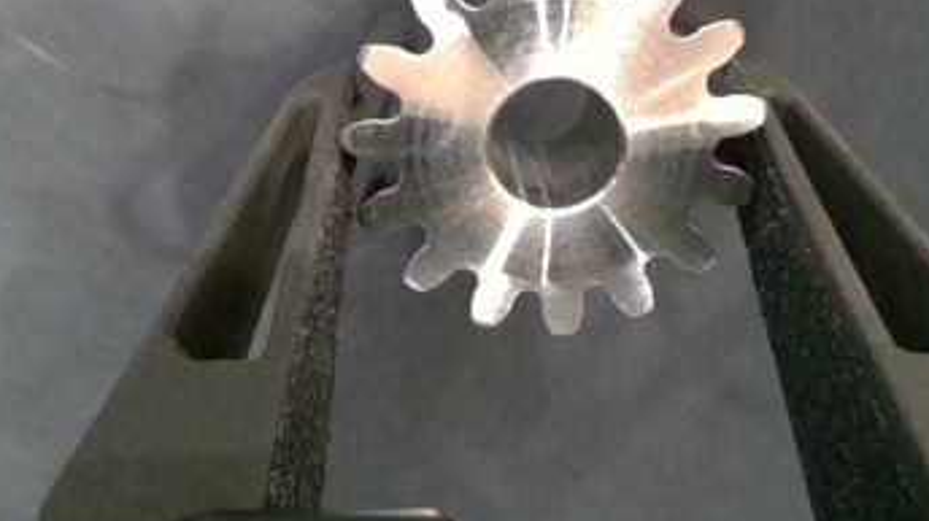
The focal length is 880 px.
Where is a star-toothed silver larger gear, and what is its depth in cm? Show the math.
Position in the image: (554, 233)
Edges: (393, 92), (740, 173)
Apparent size = √((740 - 393)² + (173 - 92)²) = 356 px
Physical size ≈ 4.3 cm
Distance = focal length · physical size / apparent size = 880 · 4.3 / 356 = 10.6 cm
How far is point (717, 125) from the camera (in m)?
0.102
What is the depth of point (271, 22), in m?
0.162
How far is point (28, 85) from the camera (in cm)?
16.4
